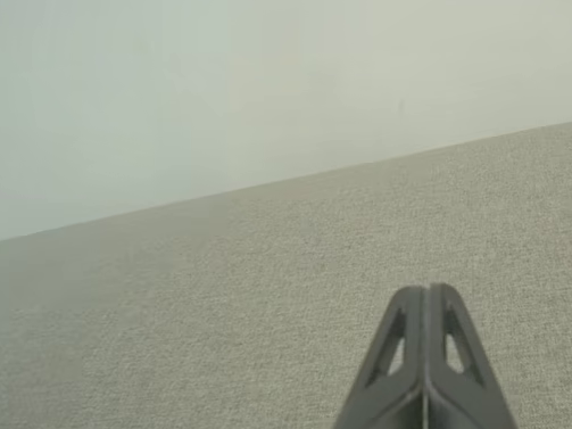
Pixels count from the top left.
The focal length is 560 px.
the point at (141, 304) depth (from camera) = 372 mm
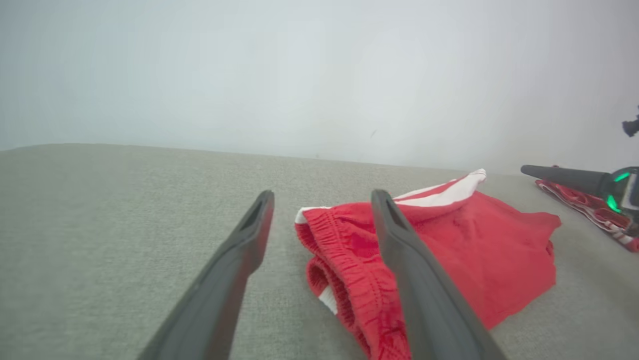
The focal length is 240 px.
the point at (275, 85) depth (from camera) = 473 mm
